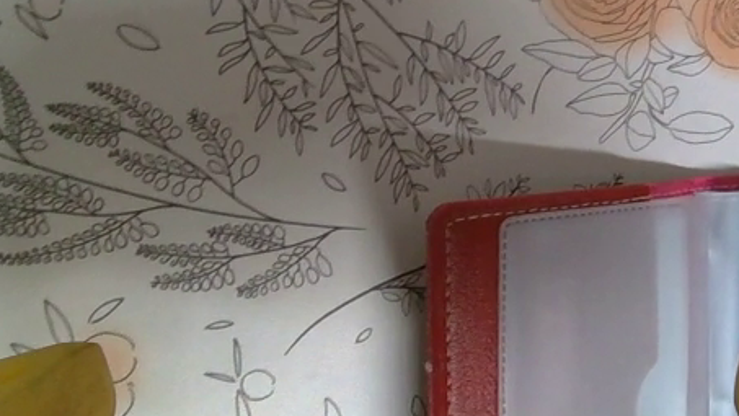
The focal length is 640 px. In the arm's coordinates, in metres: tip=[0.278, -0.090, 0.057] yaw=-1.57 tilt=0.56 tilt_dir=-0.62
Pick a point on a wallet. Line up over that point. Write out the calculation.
Wallet: at (460, 397)
Going straight down, the gripper lands at: (352, 296)
Error right in the image: about 0.022 m
Error up in the image: about -0.022 m
Image right, in the arm's axes = (cos(yaw), sin(yaw)) = (cos(-1.57), sin(-1.57)) = (0.001, -1.000)
Image up, in the arm's axes = (-sin(yaw), cos(yaw)) = (1.000, 0.001)
Move = error right * image right + error up * image up = 0.022 * (0.001, -1.000) + (-0.022) * (1.000, 0.001) = (-0.022, -0.022) m
New position = tip + move = (0.278, -0.090) + (-0.022, -0.022) = (0.256, -0.112) m
Distance to move = sqrt((-0.022)^2 + (-0.022)^2) = 0.031 m
Lined up already (within 0.02 m)? 0.031 >= 0.02, so no
